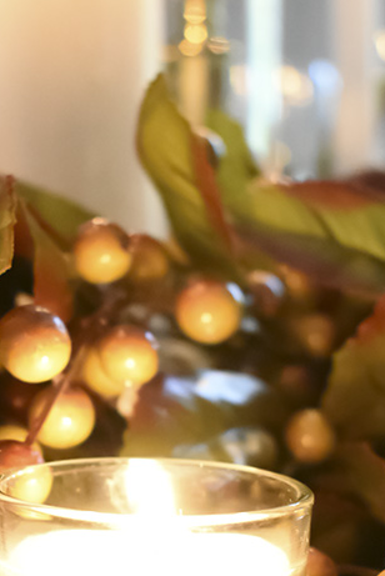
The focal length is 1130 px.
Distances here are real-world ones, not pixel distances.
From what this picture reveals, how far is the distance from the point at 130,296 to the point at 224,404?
5cm

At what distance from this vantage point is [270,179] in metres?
0.39

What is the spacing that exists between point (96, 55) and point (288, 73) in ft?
3.77

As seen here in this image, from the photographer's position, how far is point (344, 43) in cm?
95

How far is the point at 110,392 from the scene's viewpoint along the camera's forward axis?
12.1 inches

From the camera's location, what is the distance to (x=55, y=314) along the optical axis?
303 millimetres

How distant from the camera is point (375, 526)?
0.31m

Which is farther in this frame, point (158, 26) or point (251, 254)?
point (158, 26)

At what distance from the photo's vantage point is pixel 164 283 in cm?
34

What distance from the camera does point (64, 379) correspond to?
0.29 meters

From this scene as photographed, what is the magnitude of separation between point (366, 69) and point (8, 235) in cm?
73

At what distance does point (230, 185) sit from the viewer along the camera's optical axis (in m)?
0.37

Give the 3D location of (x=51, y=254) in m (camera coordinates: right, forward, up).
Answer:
(-0.04, 0.30, 0.01)

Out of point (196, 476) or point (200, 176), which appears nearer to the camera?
point (196, 476)

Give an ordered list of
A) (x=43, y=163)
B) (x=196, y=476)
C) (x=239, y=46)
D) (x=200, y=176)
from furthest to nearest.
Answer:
(x=239, y=46), (x=43, y=163), (x=200, y=176), (x=196, y=476)

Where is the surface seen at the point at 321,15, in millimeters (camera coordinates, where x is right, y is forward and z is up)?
(210, 1905, 441)

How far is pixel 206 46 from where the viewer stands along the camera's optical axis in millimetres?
686

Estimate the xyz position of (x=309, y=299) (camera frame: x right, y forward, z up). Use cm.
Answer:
(4, 35, 0)

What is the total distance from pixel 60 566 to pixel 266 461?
90 millimetres

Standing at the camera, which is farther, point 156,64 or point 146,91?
point 156,64

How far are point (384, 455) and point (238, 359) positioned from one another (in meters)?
0.05

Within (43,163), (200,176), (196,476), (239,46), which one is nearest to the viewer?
(196,476)

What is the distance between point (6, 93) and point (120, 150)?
0.16 ft
